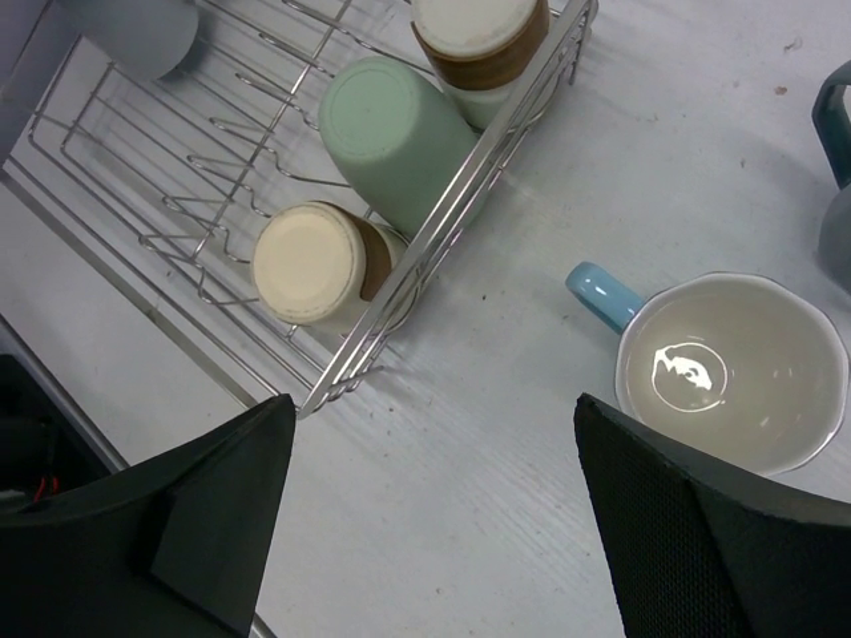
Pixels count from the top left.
* **the pale green tumbler lateral side relative to the gripper:** Left
* **the light blue mug located at <773, 366> lateral side relative to the gripper:** Right
* **tool tip to the light blue mug located at <773, 366> along axis:** 4 cm
* **remaining stroke from the gripper tips to the pale green tumbler:** 13 cm
